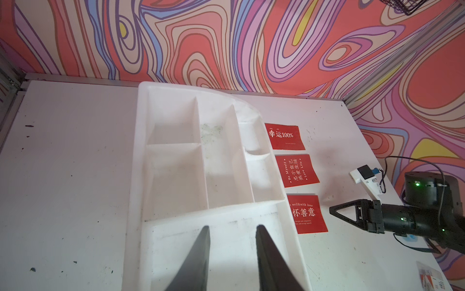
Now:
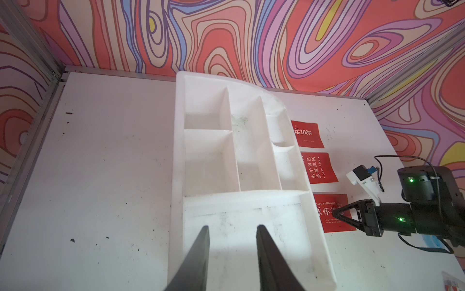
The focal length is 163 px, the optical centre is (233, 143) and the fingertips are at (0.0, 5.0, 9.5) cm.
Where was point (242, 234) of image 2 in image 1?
[216, 250]
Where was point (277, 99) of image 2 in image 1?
[251, 106]
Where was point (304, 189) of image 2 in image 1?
[279, 198]
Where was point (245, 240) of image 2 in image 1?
[219, 257]
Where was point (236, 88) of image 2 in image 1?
[207, 97]
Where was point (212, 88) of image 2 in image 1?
[180, 98]
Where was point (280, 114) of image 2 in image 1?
[255, 121]
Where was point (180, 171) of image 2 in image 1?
[138, 194]
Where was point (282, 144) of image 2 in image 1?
[258, 151]
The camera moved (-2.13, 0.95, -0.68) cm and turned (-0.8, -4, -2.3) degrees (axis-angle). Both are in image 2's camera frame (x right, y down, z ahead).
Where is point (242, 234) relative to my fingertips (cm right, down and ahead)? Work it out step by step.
Same point in image 1: (216, 250)
Lens distortion: small
Without the rotation = (216, 250) rotated by (0.8, 4, 2.3) degrees = (223, 246)
Parallax in x = 223 - 242 = -19 px
Pixels from centre = 223 - 233 = -10 px
Depth = (focal length · move right - pixels from centre · move ahead) / parallax = (163 · (-2.13) - (-10) · (-0.68)) / (-19) = (-347.19 - 6.8) / (-19) = -353.99 / (-19) = 18.6 cm
Right of the camera ≈ 1.0 cm
Down from the camera ≈ 9.8 cm
Offset = (right, down, depth) - fingertips = (1.0, 9.8, 18.6) - (0.0, 5.0, 9.5) = (1.0, 4.8, 9.1) cm
Between the fingers? no
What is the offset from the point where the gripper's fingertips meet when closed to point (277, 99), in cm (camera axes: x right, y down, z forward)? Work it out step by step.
Same point in image 1: (251, 106)
Lens distortion: small
Without the rotation = (251, 106) rotated by (0.8, 4, 2.3) degrees = (264, 104)
Parallax in x = 264 - 277 = -13 px
Pixels from centre = 264 - 233 = 31 px
Depth = (focal length · move right - pixels from centre · move ahead) / parallax = (163 · (-2.13) - 31 · (-0.68)) / (-13) = (-347.19 - (-21.08)) / (-13) = -326.11 / (-13) = 25.1 cm
Right of the camera ≈ 6.8 cm
Down from the camera ≈ -6.3 cm
Offset = (right, down, depth) - fingertips = (6.8, -6.3, 25.1) - (0.0, 5.0, 9.5) = (6.8, -11.3, 15.6) cm
Between the fingers? no
